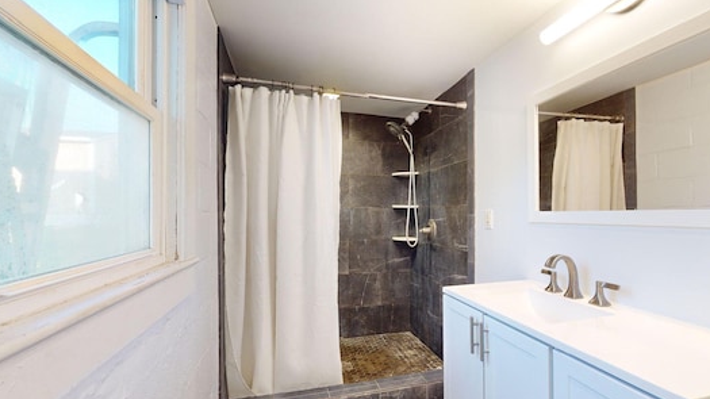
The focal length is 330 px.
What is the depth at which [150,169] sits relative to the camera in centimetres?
108

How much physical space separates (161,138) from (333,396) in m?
1.57

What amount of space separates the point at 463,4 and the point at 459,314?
139 centimetres

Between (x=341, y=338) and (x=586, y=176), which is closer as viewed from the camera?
(x=586, y=176)

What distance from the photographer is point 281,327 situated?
1949 millimetres

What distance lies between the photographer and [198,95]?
137 centimetres

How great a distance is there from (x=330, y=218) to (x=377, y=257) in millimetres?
1161

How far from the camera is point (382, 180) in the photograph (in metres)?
3.12

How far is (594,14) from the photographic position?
3.93 feet

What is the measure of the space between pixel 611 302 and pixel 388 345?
6.42ft

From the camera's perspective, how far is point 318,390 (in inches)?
75.6

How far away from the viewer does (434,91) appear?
256 centimetres

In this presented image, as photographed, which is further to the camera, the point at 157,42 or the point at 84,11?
the point at 157,42

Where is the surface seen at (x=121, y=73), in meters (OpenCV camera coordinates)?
(-0.62, -0.34, 0.97)

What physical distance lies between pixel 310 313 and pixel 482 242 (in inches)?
45.1

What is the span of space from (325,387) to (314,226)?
968mm

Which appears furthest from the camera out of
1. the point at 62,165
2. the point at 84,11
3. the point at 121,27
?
the point at 121,27

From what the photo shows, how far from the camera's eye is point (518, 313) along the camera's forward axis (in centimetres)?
127

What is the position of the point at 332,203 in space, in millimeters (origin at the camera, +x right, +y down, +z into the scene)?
(-132, 32, 2081)

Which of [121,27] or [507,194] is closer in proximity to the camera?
[121,27]

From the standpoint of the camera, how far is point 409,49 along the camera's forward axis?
1.94 metres

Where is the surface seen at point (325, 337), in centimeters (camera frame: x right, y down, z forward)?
(-17, 85, 200)

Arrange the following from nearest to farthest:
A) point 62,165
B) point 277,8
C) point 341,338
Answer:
point 62,165 → point 277,8 → point 341,338
